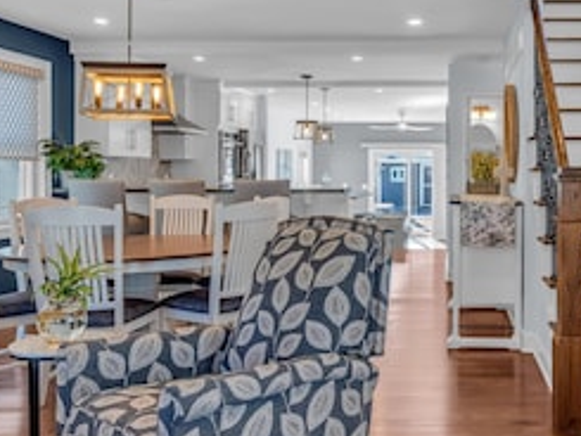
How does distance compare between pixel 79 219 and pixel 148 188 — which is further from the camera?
pixel 148 188

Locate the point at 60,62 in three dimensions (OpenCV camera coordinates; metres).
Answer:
(-2.12, -1.52, 7.53)

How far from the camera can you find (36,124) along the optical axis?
287 inches

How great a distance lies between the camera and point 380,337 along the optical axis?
265 cm

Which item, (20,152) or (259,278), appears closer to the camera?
(259,278)

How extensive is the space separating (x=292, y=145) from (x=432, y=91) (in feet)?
16.5

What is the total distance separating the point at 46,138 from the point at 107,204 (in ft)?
4.70

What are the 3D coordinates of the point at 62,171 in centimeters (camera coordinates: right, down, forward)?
(-201, -45, 728)

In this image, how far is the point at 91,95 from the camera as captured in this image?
15.9ft

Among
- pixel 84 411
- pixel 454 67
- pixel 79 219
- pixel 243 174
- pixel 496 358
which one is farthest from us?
pixel 243 174

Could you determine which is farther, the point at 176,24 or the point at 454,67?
the point at 454,67

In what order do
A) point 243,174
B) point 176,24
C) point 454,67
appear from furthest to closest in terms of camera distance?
point 243,174, point 454,67, point 176,24

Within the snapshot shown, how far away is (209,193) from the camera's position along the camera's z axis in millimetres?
7923

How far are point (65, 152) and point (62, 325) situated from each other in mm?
4209

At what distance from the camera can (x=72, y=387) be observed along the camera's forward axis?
8.66 feet

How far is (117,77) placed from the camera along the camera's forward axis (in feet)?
15.8

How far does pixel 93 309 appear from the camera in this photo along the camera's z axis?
400cm

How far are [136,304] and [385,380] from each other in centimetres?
146

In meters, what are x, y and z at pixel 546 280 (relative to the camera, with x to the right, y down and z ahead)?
(1.44, 0.36, 3.84)

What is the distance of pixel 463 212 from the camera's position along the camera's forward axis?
5056mm

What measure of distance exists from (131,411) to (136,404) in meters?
0.05

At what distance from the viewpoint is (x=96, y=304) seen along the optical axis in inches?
158

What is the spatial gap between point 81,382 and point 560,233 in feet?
6.76
